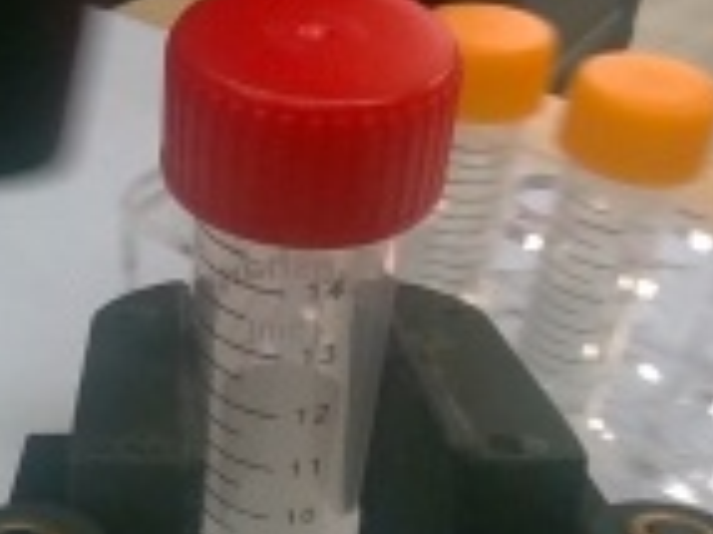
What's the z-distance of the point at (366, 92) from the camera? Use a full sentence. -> The point at (366, 92) sits 68 mm from the camera.
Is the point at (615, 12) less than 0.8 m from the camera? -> No.
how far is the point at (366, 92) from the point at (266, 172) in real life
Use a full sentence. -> The straight-line distance between the point at (266, 172) and the point at (366, 92) is 8 mm.
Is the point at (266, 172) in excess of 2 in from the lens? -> Yes.
